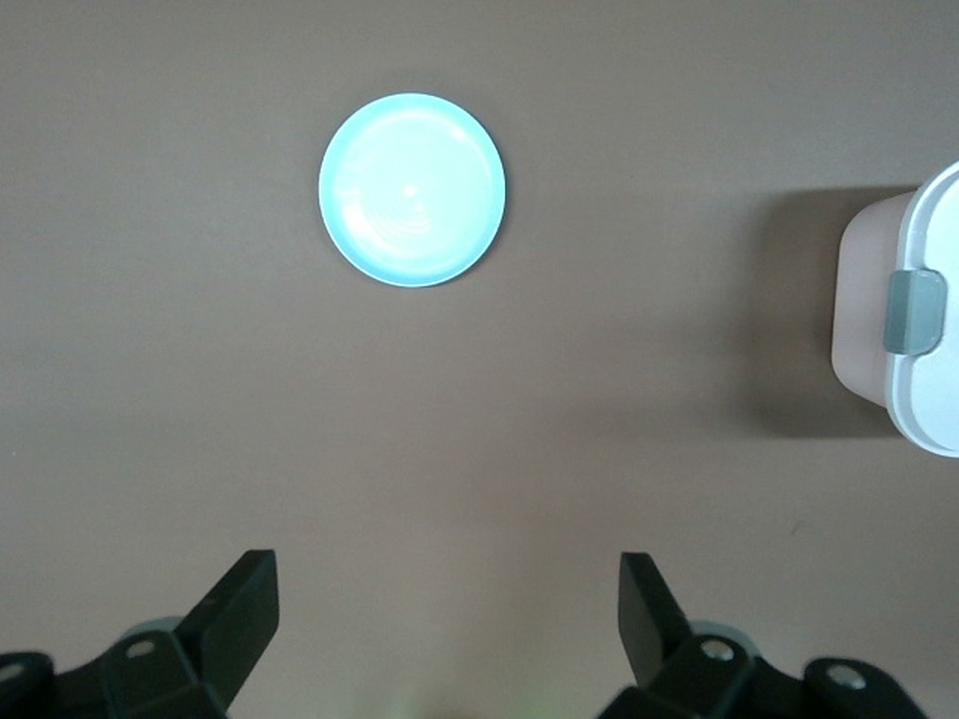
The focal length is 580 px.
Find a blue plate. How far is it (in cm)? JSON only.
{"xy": [411, 171], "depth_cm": 58.1}
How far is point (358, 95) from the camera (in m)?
0.576
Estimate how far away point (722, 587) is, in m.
0.652
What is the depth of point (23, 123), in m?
0.594
